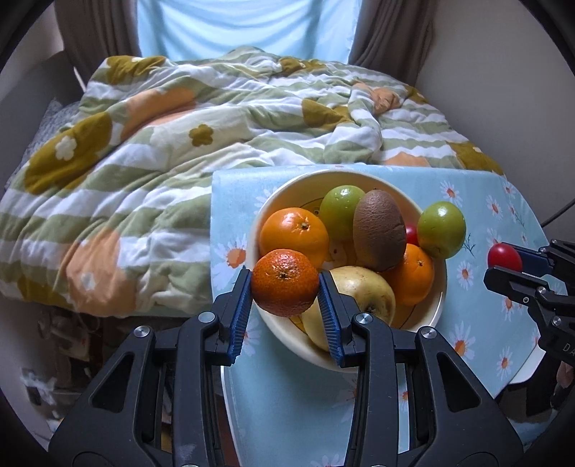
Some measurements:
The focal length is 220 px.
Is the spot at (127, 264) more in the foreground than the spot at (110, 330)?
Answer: yep
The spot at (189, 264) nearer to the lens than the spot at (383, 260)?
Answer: nope
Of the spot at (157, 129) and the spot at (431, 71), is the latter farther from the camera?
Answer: yep
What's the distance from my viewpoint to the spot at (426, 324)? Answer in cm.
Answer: 15.6
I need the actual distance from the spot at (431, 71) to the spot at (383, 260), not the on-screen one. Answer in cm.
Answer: 143.0
